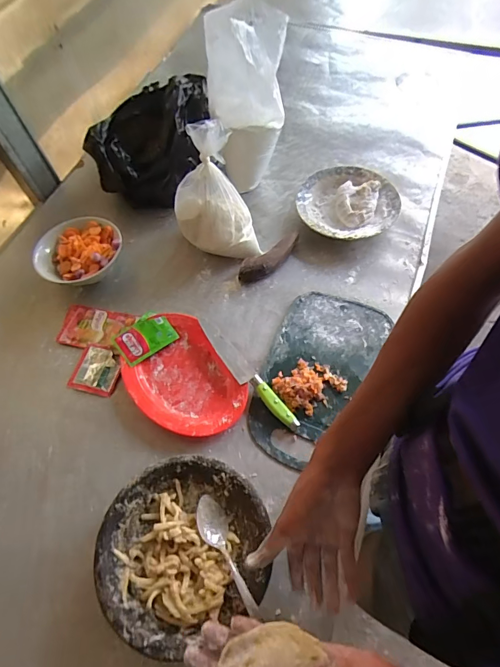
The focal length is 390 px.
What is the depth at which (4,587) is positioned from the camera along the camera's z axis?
47.6 cm

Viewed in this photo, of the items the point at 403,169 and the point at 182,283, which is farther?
the point at 403,169

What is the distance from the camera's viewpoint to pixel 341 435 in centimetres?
39.8

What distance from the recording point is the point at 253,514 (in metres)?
0.465

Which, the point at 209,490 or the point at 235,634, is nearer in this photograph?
the point at 235,634

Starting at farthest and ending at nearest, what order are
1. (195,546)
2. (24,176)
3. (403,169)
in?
(403,169) > (24,176) > (195,546)

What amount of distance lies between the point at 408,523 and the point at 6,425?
56.0cm

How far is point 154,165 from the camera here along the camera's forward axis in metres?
0.763

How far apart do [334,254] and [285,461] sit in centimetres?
40.9

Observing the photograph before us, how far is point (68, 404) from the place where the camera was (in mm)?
598

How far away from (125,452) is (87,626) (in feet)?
0.663

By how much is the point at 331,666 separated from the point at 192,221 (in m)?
0.614

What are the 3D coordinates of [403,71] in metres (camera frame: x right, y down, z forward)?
(0.409, -0.695, 1.026)

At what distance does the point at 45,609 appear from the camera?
467 mm

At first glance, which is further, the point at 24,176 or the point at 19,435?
the point at 24,176

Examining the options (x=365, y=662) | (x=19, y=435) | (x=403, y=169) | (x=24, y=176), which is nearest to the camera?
(x=365, y=662)

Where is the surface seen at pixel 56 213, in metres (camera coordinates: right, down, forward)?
(-0.387, -0.239, 0.771)

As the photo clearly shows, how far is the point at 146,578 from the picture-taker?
443 millimetres

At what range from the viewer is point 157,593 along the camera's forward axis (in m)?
0.427

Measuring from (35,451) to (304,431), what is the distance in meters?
0.394

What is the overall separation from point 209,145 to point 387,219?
37.0 centimetres

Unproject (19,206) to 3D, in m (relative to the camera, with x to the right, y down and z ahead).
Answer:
(-0.484, -0.266, 0.811)

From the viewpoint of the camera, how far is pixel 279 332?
65.6 centimetres
